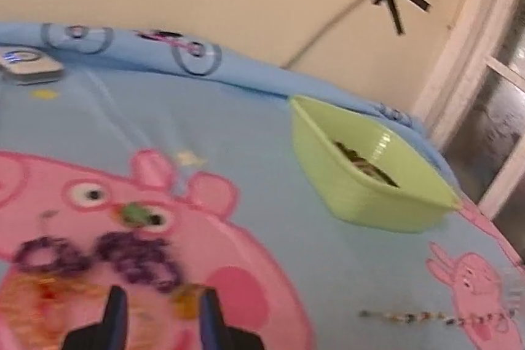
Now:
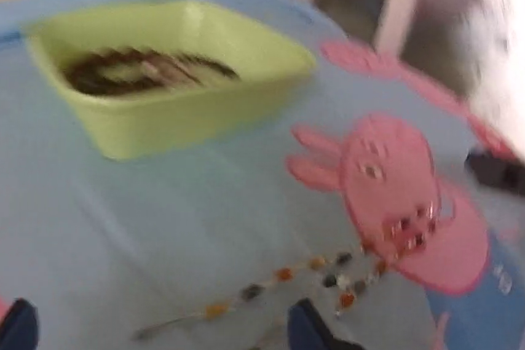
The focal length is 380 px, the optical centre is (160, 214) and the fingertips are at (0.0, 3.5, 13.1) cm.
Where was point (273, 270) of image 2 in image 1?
[420, 311]
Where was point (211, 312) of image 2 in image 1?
[392, 318]
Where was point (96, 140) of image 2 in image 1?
[325, 196]
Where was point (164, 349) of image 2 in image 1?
[373, 326]
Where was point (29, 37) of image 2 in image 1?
[299, 106]
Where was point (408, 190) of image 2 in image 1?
[485, 304]
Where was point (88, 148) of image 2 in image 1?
[318, 199]
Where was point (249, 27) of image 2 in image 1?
[417, 160]
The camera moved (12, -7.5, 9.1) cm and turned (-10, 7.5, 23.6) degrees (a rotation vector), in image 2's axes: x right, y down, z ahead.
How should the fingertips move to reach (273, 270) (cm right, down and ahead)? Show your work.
Match in image 1: (420, 311)
Lens distortion: large, but it has little effect on this depth
With the camera's turn undone = (420, 311) rotated by (10, -7.5, -23.6) degrees = (355, 147)
Disparity in y = 147 - 270 = -123 px
Pixels from centre = 147 - 214 = -67 px
Depth = (focal length * move down - pixels from centre * move ahead) / disparity = (380 * (-7.5) - (-67) * 9.1) / (-123) = (-2850 - (-609.7)) / (-123) = -2240.3 / (-123) = 18.2 cm
Right of the camera: about 5.6 cm
Down from the camera: about 2.8 cm
From the fingertips = (right, down, depth) - fingertips = (5.6, 2.8, 18.2) - (0.0, 3.5, 13.1) = (5.6, -0.7, 5.1) cm
Between the fingers? no
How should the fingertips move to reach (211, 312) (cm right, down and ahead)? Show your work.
Match in image 1: (392, 318)
Lens distortion: large, but it has little effect on this depth
With the camera's turn undone = (392, 318) rotated by (10, -7.5, -23.6) degrees = (335, 163)
Disparity in y = 163 - 312 = -149 px
Pixels from centre = 163 - 214 = -51 px
Depth = (focal length * move down - pixels from centre * move ahead) / disparity = (380 * (-7.5) - (-51) * 9.1) / (-149) = (-2850 - (-464.1)) / (-149) = -2385.9 / (-149) = 16.0 cm
Right of the camera: about 2.2 cm
Down from the camera: about 4.3 cm
From the fingertips = (right, down, depth) - fingertips = (2.2, 4.3, 16.0) - (0.0, 3.5, 13.1) = (2.2, 0.8, 2.9) cm
Between the fingers? no
